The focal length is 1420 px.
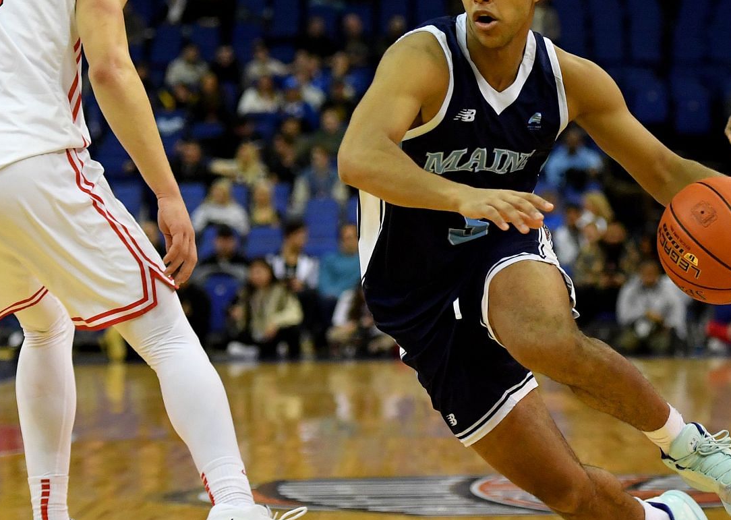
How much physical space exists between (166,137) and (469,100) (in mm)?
11277

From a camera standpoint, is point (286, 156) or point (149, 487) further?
point (286, 156)

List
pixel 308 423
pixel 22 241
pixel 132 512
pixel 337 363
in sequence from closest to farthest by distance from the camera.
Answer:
1. pixel 22 241
2. pixel 132 512
3. pixel 308 423
4. pixel 337 363

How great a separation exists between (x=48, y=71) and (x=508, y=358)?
1336 millimetres

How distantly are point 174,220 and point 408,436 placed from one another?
3.79 m

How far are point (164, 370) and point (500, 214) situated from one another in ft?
3.12

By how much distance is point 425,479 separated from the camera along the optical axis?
5615 mm

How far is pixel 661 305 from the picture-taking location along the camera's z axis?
12.1m

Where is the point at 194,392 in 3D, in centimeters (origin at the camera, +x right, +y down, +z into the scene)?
(-41, 32, 343)

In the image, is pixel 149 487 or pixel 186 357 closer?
pixel 186 357

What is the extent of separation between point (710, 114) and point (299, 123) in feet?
14.0

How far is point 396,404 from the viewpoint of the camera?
8.44 metres

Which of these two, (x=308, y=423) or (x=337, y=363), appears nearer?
(x=308, y=423)

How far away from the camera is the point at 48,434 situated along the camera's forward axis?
3.84 meters

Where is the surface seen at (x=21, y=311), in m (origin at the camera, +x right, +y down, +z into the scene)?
(-0.89, 0.13, 3.73)

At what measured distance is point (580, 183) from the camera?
13.5 metres

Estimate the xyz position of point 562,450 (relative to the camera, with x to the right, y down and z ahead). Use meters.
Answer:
(0.48, 0.47, 3.50)

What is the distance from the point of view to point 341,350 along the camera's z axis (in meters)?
12.4

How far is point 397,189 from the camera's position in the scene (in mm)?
3271

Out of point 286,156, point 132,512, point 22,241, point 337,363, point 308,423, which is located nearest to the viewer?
point 22,241

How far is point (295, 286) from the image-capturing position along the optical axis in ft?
40.0

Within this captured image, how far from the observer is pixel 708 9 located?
15521 mm

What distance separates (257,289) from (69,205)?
347 inches
